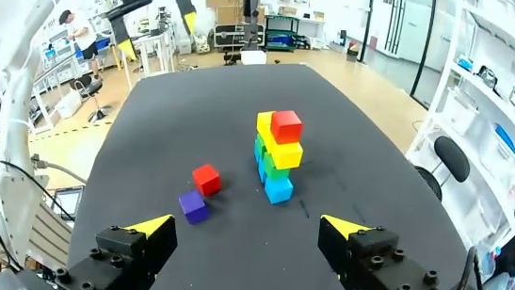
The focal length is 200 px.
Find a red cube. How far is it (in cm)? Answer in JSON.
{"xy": [207, 181], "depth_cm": 27.1}
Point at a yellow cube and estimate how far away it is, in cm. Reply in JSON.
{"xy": [287, 155], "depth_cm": 23.9}
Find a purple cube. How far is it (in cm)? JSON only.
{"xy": [195, 209], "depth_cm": 23.6}
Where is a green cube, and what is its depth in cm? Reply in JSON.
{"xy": [274, 173], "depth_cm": 26.6}
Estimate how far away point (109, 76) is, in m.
2.80
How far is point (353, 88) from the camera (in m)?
2.50
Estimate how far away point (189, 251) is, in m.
0.22
